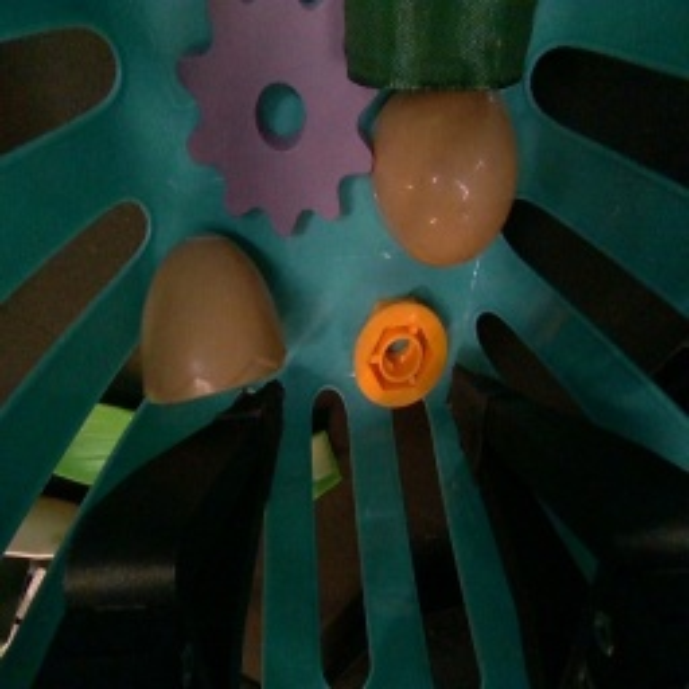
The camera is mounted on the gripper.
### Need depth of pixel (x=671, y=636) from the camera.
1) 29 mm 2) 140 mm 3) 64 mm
3

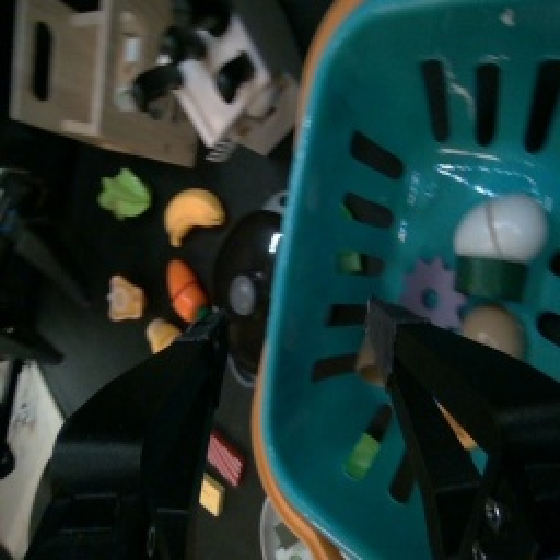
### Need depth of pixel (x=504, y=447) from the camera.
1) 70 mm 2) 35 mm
1

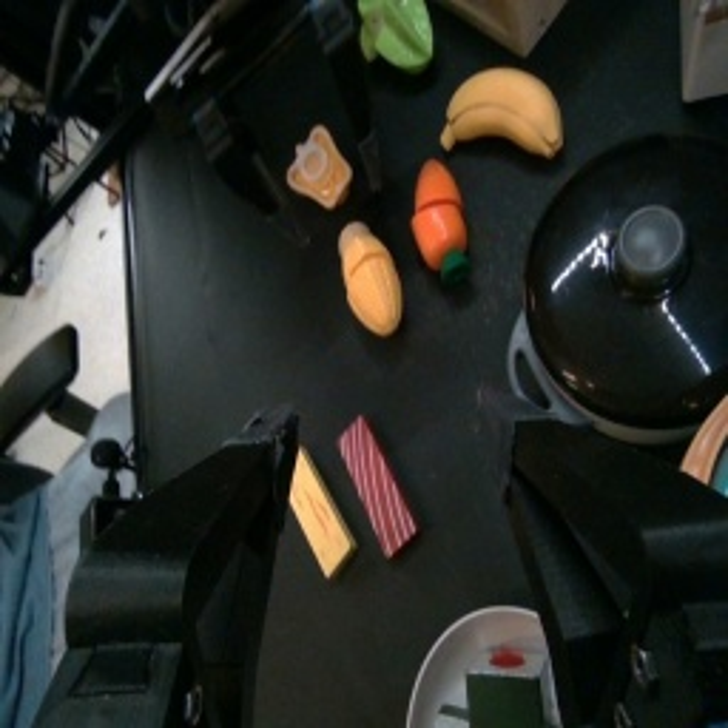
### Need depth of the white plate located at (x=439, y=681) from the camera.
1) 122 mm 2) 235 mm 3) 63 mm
2

